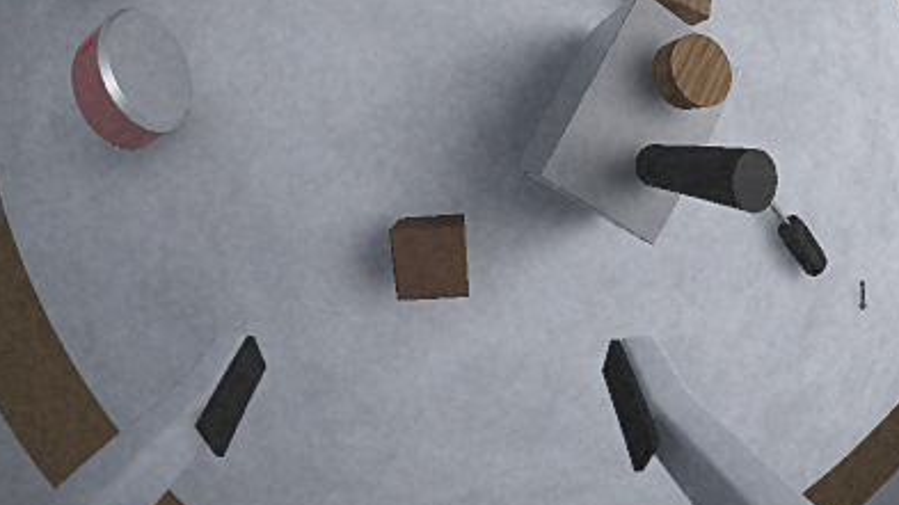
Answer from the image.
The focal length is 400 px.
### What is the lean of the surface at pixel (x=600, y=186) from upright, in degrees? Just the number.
90

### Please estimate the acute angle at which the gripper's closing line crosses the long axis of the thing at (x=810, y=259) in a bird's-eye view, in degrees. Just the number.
35

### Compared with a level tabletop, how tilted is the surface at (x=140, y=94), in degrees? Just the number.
89

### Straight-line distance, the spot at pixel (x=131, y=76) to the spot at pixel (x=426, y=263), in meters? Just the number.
0.194

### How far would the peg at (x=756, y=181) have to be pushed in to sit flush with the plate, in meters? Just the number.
0.067

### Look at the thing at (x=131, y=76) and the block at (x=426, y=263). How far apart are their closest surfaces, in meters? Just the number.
0.147

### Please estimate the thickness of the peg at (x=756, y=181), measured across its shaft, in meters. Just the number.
0.019

